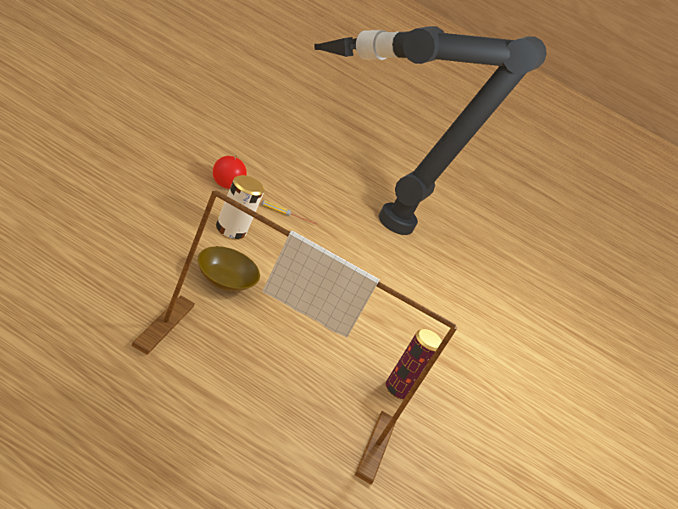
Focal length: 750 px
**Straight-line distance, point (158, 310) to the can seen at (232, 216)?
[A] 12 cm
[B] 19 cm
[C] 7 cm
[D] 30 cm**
D

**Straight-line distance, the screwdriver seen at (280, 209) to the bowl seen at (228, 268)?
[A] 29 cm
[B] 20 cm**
A

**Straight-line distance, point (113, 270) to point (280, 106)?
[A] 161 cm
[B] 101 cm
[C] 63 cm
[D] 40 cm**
B

